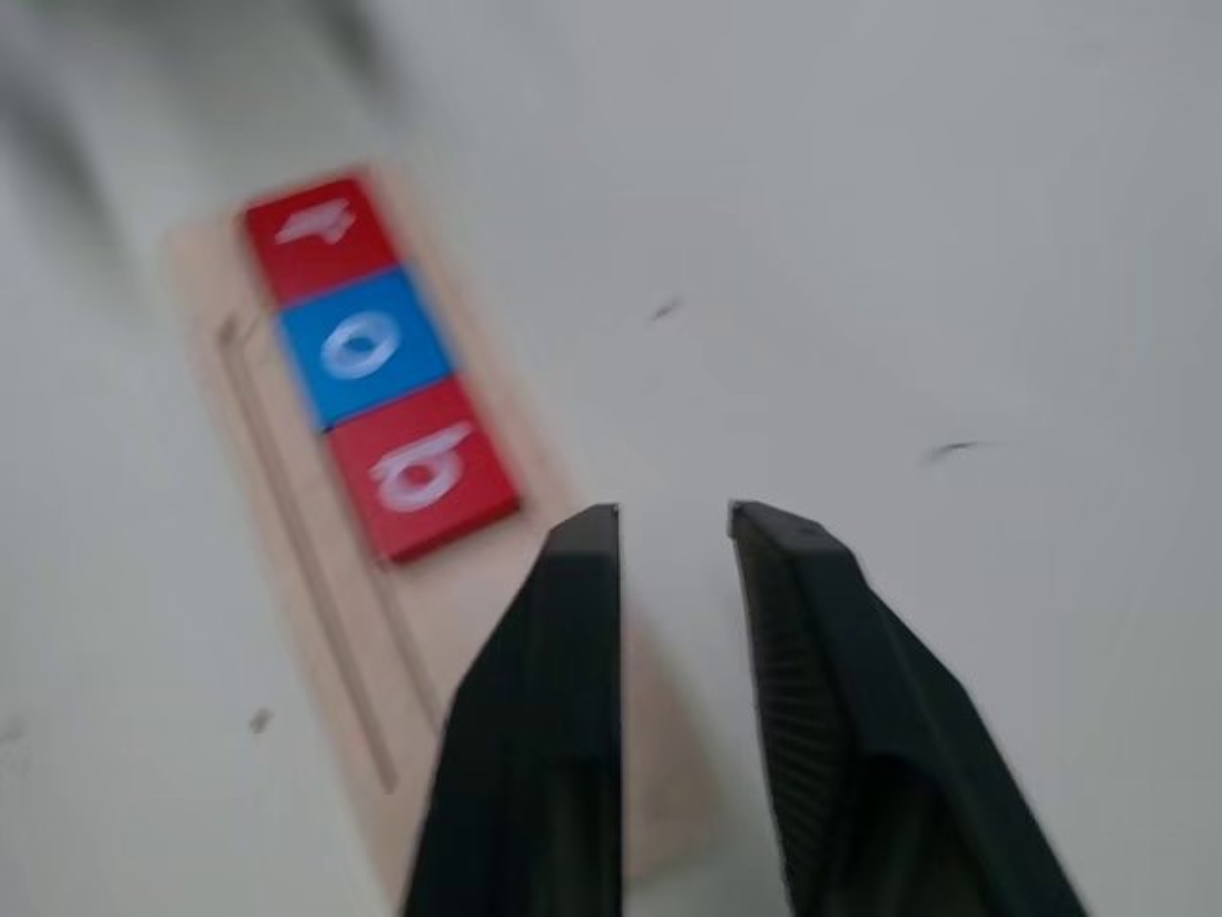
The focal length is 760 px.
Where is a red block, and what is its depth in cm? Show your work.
Pixel: (422, 469)
Edges: (393, 402), (453, 539)
Apparent size = √((453 - 393)² + (539 - 402)²) = 150 px
True size ≈ 3.2 cm
Distance = focal length × true size / apparent size = 760 × 3.2 / 150 = 16.2 cm
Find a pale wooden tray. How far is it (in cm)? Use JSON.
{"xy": [388, 639], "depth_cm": 14.6}
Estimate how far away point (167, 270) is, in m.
0.183
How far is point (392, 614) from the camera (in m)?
0.148
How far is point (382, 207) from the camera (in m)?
0.191
